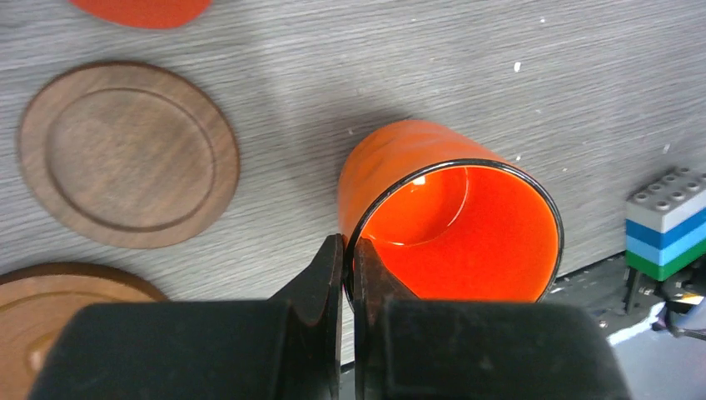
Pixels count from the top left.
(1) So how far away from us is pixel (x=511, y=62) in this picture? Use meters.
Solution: 0.219 meters
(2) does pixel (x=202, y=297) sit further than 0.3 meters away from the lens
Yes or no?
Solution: No
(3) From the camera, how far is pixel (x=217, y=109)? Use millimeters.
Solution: 169 millimeters
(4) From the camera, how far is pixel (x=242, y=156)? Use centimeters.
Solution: 18.7 centimeters
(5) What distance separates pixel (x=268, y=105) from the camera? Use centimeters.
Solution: 18.1 centimeters
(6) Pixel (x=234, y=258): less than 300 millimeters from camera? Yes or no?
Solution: Yes
